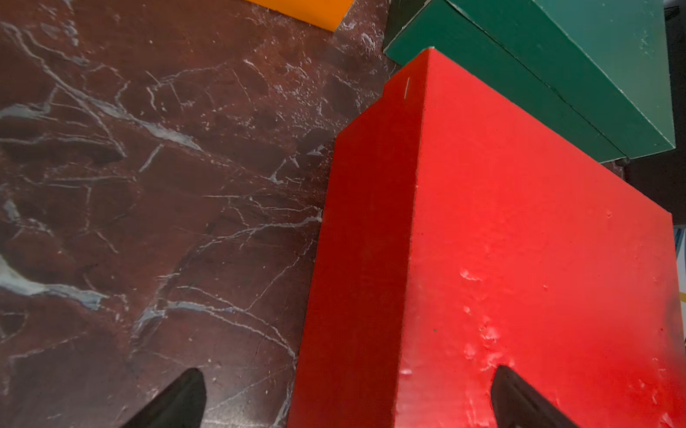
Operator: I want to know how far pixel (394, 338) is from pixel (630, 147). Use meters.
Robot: 0.400 m
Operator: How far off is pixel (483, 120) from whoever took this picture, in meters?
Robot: 0.177 m
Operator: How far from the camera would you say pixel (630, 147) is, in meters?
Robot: 0.341 m
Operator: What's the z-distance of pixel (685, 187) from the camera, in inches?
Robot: 18.4 in
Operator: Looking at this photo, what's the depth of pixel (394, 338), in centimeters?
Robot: 13.6 cm
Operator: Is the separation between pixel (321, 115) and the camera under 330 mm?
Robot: Yes
